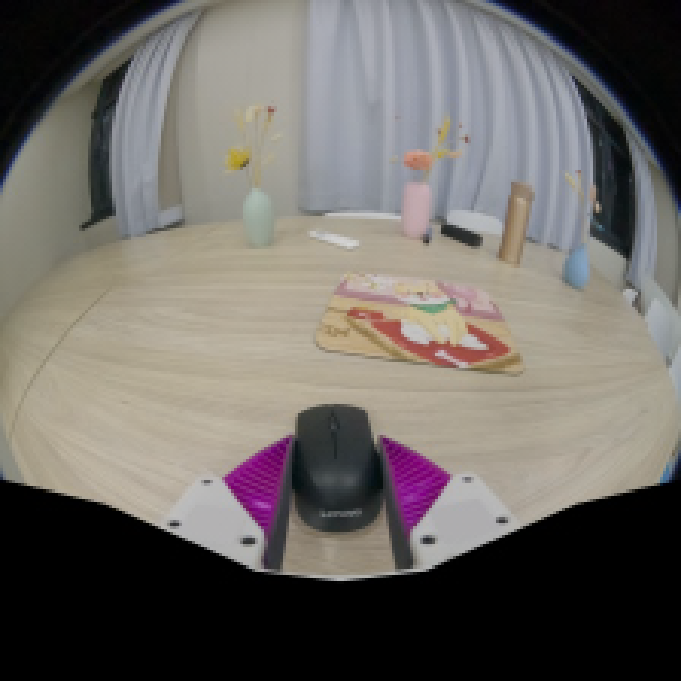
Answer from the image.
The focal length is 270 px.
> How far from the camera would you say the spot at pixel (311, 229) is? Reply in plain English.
Along the camera's viewing axis, the spot at pixel (311, 229) is 0.671 metres out.
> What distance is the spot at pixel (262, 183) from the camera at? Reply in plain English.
Relative to the camera, the spot at pixel (262, 183) sits at a depth of 1.078 metres.
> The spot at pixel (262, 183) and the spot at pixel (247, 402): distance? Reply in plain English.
The direct distance between the spot at pixel (262, 183) and the spot at pixel (247, 402) works out to 1.203 metres.
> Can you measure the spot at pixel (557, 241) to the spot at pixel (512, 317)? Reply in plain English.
The direct distance between the spot at pixel (557, 241) and the spot at pixel (512, 317) works out to 1.388 metres.
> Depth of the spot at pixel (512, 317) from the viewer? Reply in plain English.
Seen from the camera, the spot at pixel (512, 317) lies at a depth of 0.356 metres.
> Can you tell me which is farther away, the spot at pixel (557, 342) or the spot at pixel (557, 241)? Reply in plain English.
Between the spot at pixel (557, 342) and the spot at pixel (557, 241), the greater distance from the camera belongs to the spot at pixel (557, 241).
